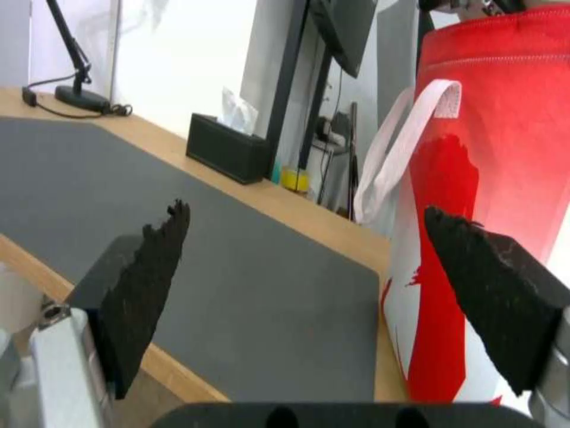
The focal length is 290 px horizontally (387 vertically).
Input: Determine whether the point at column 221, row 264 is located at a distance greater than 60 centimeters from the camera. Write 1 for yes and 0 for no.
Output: 0
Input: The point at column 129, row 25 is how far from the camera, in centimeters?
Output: About 104.2 centimeters
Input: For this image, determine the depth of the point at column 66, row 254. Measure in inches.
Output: About 13.8 inches
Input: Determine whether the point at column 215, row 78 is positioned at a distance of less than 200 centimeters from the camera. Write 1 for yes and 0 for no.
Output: 1
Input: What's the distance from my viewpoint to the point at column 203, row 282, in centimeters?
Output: About 40.6 centimeters
